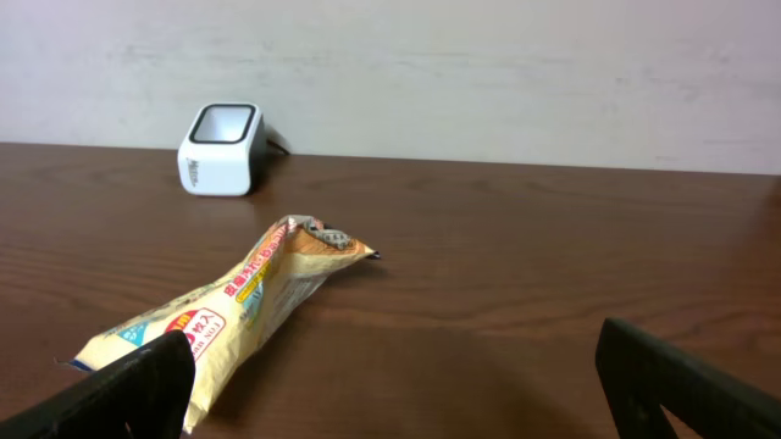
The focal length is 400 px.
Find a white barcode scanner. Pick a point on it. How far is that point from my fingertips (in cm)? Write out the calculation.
Where the fingertips would meet: pixel (386, 363), depth ~ 9.5 cm
White barcode scanner: pixel (223, 142), depth ~ 48.2 cm
Forward = object depth - fingertip depth = 48.2 - 9.5 = 38.7 cm
Right of the fingertips ~ -19.9 cm
Down from the fingertips ~ -12.7 cm
Distance = sqrt(forward**2 + right**2 + down**2) = sqrt(38.7**2 + (-19.9)**2 + (-12.7)**2) = 45.3 cm
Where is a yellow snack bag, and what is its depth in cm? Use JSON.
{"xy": [228, 315], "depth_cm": 23.4}
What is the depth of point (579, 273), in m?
0.38
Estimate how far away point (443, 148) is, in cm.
59.8
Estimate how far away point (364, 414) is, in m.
0.26
